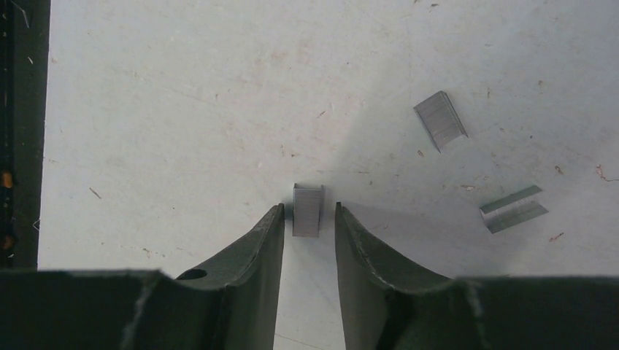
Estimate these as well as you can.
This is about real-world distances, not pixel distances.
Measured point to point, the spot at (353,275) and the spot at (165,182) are 109 millimetres apart.
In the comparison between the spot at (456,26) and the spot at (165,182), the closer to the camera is the spot at (456,26).
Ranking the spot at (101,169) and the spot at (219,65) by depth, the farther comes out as the spot at (101,169).
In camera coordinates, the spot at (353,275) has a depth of 77 millimetres.
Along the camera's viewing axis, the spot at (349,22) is 118 millimetres out.
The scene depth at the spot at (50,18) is 121 millimetres.
